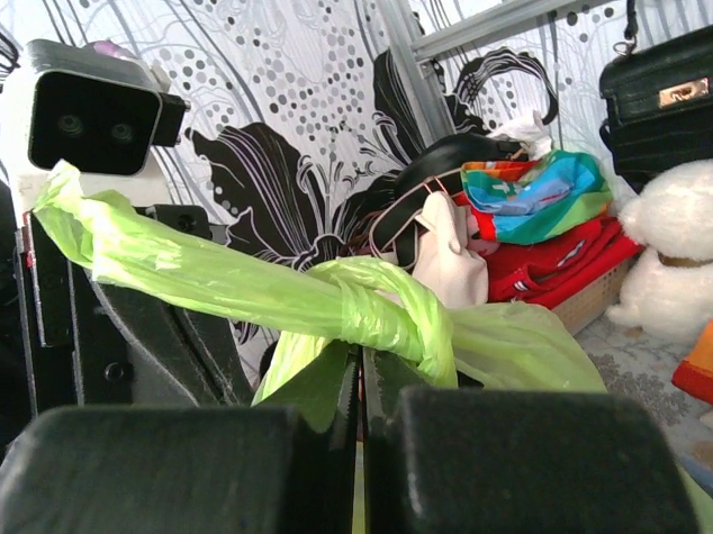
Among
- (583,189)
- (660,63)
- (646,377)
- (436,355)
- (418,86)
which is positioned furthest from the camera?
(418,86)

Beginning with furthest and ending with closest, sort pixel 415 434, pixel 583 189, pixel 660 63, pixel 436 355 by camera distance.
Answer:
pixel 583 189 → pixel 660 63 → pixel 436 355 → pixel 415 434

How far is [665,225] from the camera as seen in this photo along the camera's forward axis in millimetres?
466

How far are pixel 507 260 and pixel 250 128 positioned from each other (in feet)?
1.384

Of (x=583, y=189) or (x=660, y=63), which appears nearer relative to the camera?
(x=660, y=63)

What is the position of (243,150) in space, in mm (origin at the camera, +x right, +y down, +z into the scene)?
(-169, -175, 658)

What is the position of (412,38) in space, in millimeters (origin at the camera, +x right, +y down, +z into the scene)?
(96, -392, 750)

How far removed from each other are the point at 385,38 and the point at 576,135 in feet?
1.186

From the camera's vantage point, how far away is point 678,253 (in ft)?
1.552

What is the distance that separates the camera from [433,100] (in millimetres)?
796

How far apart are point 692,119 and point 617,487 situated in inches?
22.50

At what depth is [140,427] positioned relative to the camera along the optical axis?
0.033 metres

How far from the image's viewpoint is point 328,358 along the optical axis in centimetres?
10.4

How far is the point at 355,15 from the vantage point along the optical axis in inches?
28.48

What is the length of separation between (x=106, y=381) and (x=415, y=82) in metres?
0.766

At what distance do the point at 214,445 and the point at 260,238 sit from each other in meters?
0.682

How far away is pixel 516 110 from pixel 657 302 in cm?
36.2

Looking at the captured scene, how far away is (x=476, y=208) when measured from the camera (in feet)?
1.932

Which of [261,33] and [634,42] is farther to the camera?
[261,33]

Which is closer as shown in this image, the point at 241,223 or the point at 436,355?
the point at 436,355

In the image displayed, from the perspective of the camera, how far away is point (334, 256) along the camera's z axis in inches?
30.56

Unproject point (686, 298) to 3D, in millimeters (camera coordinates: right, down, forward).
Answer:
(375, 36, 488)

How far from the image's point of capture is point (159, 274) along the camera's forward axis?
0.360 ft
